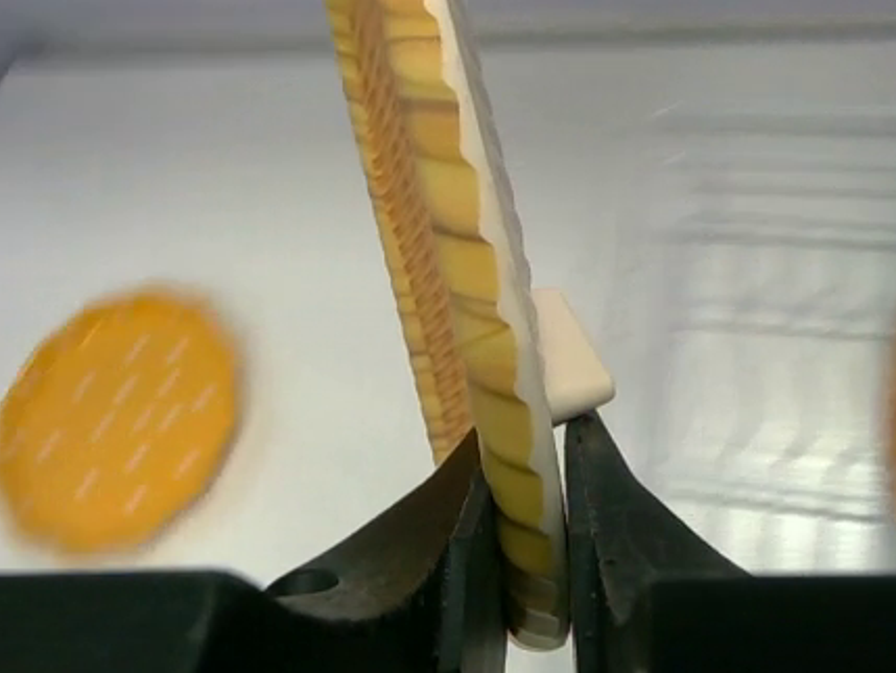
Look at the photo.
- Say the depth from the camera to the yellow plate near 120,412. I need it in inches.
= 23.0
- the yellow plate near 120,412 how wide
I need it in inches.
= 7.3
